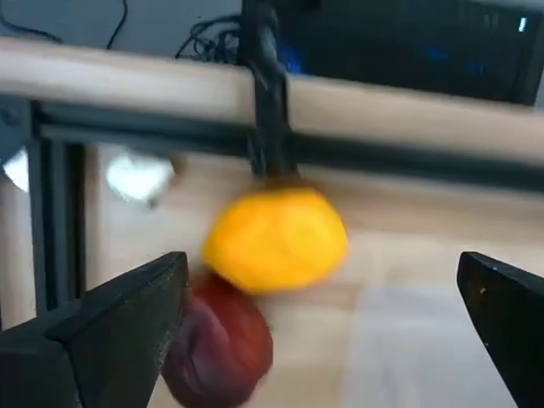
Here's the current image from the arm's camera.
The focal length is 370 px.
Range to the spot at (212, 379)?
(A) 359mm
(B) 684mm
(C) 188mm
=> (C) 188mm
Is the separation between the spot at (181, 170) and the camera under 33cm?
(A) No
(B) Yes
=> (B) Yes
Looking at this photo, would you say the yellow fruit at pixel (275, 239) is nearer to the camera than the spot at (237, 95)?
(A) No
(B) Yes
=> (B) Yes
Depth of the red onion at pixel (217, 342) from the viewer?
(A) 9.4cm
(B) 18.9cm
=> (B) 18.9cm
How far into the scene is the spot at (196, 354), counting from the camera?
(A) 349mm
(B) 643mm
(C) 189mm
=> (C) 189mm
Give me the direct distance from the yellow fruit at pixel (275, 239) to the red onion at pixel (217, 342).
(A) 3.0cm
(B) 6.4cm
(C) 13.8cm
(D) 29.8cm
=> (B) 6.4cm
